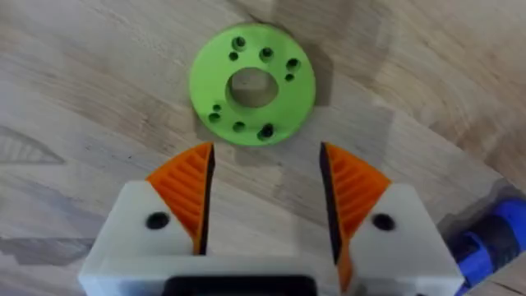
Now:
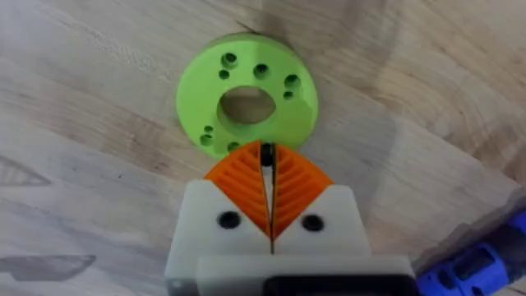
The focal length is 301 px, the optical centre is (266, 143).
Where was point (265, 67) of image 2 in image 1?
[270, 51]
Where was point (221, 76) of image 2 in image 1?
[231, 58]
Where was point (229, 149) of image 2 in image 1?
[234, 128]
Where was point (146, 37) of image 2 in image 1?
[166, 23]
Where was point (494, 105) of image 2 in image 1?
[473, 96]
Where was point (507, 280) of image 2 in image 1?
[492, 267]
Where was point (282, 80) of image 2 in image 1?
[284, 64]
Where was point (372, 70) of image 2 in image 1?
[364, 60]
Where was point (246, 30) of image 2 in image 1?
[254, 20]
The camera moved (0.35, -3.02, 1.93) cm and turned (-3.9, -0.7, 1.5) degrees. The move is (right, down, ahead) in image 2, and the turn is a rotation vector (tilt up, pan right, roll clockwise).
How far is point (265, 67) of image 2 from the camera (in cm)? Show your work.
In image 1: (270, 51)
Lens distortion: small
Corrected for the turn = (270, 51) rotated by (3.9, 0.7, -1.5) degrees = (271, 28)
Parallax in y = 28 - 67 = -39 px
Pixels from centre = 28 - 143 = -115 px
Depth = (focal length * move down - pixels from centre * move ahead) / parallax = (301 * (-3.02) - (-115) * 1.93) / (-39) = (-909.02 - (-221.95)) / (-39) = -687.07 / (-39) = 17.6 cm
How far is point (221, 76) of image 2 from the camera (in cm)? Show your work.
In image 1: (231, 58)
Lens distortion: small
Corrected for the turn = (231, 58) rotated by (3.9, 0.7, -1.5) degrees = (231, 36)
Parallax in y = 36 - 76 = -40 px
Pixels from centre = 36 - 143 = -107 px
Depth = (focal length * move down - pixels from centre * move ahead) / parallax = (301 * (-3.02) - (-107) * 1.93) / (-40) = (-909.02 - (-206.51)) / (-40) = -702.51 / (-40) = 17.6 cm
